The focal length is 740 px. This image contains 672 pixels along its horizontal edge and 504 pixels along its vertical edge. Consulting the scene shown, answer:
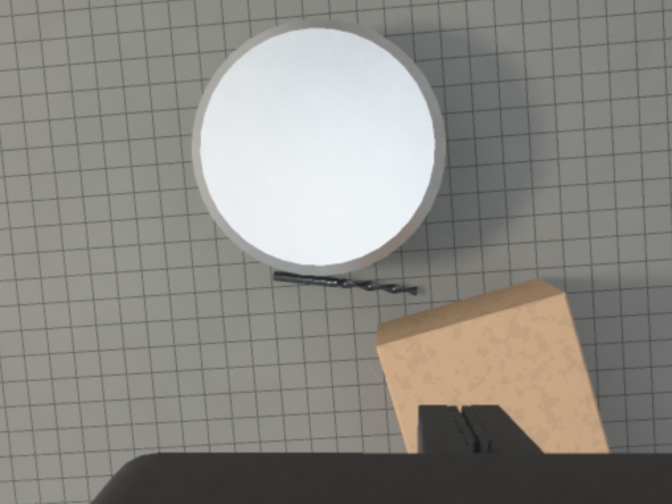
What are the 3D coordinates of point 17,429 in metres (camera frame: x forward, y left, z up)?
(0.292, 0.126, -0.070)

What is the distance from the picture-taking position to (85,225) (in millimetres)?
284

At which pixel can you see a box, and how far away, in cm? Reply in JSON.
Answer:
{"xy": [496, 365], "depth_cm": 23.4}

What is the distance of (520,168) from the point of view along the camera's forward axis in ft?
0.89

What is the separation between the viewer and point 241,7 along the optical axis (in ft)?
0.90

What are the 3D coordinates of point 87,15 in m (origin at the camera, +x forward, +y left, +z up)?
(0.278, 0.093, 0.089)

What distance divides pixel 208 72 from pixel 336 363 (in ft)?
0.39

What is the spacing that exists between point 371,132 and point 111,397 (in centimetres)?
14.6

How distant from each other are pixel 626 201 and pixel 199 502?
0.25 meters

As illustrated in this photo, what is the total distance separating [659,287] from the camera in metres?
0.27

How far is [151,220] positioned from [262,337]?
62 millimetres

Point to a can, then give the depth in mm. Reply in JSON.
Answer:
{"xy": [319, 147], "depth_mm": 241}

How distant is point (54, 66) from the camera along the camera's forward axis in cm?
28.0

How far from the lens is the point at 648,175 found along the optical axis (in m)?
0.27

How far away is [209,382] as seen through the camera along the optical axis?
285 millimetres

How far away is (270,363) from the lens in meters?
0.28
